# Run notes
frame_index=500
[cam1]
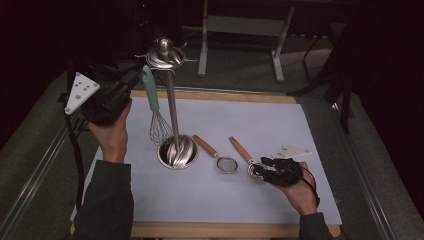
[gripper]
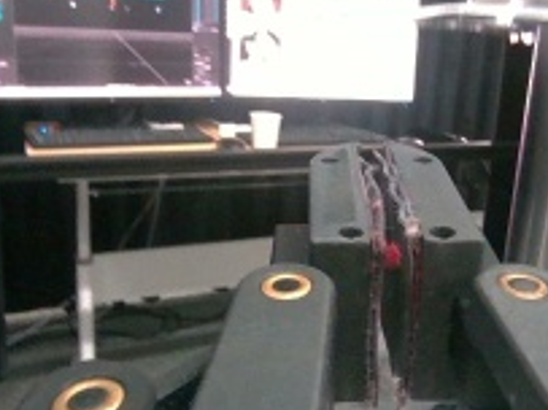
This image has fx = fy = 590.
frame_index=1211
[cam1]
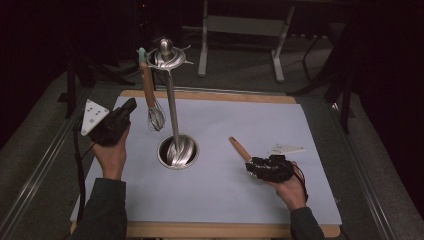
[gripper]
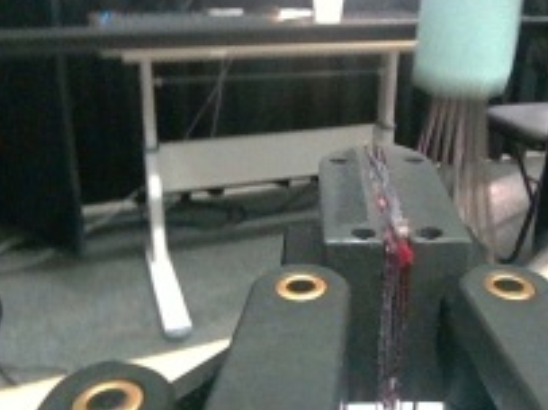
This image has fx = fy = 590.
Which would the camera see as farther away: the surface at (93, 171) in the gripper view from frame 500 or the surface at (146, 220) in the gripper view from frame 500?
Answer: the surface at (146, 220) in the gripper view from frame 500
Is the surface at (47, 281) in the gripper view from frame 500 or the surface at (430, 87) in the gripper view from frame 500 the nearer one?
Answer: the surface at (47, 281) in the gripper view from frame 500
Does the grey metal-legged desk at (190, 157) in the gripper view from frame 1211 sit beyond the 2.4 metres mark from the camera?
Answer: no
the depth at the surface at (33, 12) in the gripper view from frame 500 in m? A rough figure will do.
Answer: approx. 1.4 metres
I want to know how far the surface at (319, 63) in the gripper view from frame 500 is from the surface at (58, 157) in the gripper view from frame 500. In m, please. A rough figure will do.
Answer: approx. 0.9 metres
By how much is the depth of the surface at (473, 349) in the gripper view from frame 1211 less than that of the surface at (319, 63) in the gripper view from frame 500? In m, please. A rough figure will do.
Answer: 1.6 metres
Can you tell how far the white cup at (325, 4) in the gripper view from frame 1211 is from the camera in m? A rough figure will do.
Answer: approx. 1.3 metres
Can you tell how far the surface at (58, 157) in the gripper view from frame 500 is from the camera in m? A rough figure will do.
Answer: approx. 1.0 metres
